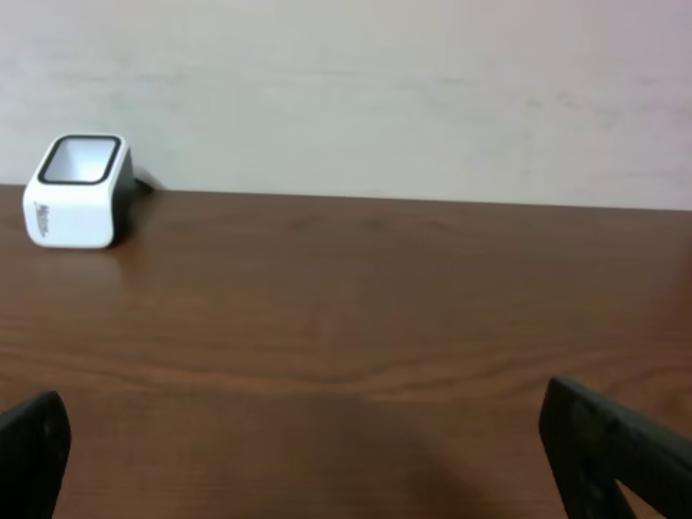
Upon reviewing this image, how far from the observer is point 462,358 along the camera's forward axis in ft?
1.22

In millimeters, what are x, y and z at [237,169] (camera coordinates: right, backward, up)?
(-138, -579, 114)

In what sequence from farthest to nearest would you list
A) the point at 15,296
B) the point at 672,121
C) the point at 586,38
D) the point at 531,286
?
the point at 672,121 → the point at 586,38 → the point at 531,286 → the point at 15,296

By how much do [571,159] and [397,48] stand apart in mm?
263

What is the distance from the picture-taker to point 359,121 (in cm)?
56.2

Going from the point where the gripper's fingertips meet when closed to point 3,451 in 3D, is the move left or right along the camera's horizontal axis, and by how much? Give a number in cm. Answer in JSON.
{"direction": "left", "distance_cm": 4.4}

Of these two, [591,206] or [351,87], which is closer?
[351,87]

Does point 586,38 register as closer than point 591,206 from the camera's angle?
Yes

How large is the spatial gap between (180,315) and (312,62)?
0.32 meters

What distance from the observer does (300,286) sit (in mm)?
433

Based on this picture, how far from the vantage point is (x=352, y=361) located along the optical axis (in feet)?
1.17

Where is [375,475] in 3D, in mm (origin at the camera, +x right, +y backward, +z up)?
(17, -277, -126)

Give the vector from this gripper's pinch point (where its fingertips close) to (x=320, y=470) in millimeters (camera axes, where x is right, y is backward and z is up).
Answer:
(-5, -181, -90)

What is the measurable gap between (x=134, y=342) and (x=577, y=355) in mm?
349

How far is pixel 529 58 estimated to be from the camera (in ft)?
1.79

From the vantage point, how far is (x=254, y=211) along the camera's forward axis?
0.56 m

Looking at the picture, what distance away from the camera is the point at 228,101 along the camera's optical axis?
0.54 m

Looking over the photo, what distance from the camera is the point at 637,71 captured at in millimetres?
563

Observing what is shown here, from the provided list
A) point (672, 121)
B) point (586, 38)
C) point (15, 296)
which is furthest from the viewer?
point (672, 121)

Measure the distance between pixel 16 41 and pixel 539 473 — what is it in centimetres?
63.8

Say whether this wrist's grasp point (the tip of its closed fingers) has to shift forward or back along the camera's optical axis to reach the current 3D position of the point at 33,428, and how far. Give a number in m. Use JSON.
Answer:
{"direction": "back", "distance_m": 0.018}

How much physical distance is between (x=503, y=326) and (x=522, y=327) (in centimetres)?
1.6

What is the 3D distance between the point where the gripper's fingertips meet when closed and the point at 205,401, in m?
0.24

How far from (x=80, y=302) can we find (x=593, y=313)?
1.489 ft

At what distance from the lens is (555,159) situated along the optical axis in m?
0.61

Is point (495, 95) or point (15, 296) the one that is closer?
point (15, 296)

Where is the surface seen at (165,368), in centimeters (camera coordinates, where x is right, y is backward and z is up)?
(-13.1, -32.7, -7.9)
